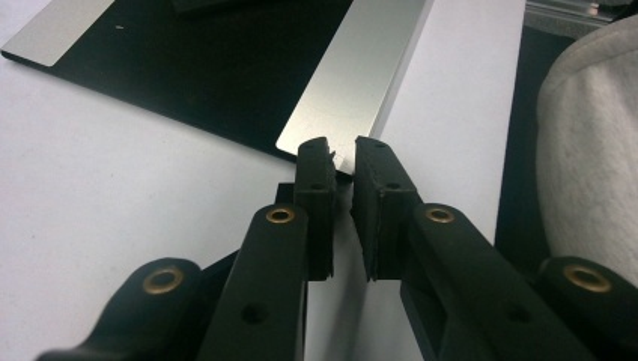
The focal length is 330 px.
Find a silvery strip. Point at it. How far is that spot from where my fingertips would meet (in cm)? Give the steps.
Where the fingertips would meet: at (333, 166), depth: about 10.8 cm
Silvery strip: at (354, 83), depth: about 13.3 cm
Ahead = object depth - fingertip depth = 13.3 - 10.8 = 2.5 cm
Right of the fingertips: about 1.0 cm
Down from the fingertips: about -3.5 cm
Straight-line distance = sqrt(ahead^2 + right^2 + down^2) = sqrt(2.5^2 + 1.0^2 + (-3.5)^2) = 4.4 cm
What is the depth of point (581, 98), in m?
0.168
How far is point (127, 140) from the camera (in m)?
0.123
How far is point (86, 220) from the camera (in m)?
0.110
